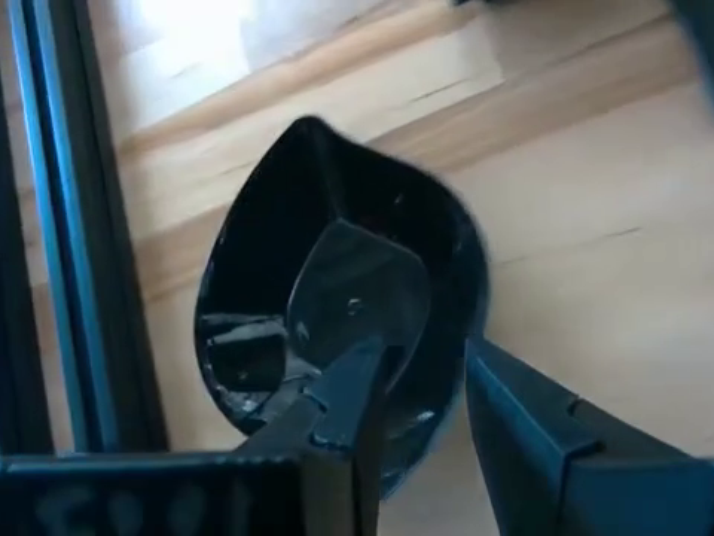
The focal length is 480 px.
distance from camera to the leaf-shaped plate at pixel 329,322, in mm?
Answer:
150
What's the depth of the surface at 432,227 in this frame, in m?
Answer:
0.140
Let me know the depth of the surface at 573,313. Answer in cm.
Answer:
13.3
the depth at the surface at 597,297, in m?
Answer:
0.131
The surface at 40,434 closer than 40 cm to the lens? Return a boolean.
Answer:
True
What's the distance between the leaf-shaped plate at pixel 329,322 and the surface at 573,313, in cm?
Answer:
7.2
